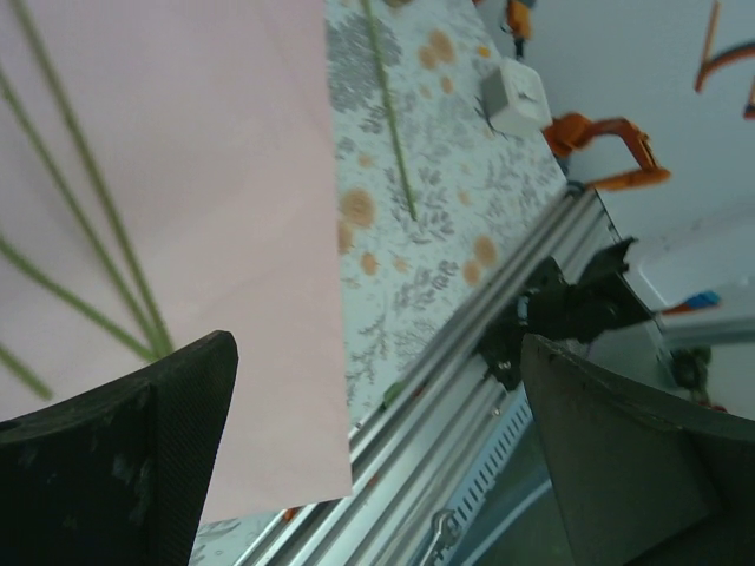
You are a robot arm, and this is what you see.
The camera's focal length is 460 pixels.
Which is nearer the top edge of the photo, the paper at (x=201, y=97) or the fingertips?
The paper at (x=201, y=97) is closer to the top edge than the fingertips.

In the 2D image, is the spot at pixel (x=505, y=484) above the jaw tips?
No.

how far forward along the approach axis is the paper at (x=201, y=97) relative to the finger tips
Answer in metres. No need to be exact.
Approx. 0.27 metres.

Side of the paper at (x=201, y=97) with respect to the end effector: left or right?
I'm going with left.

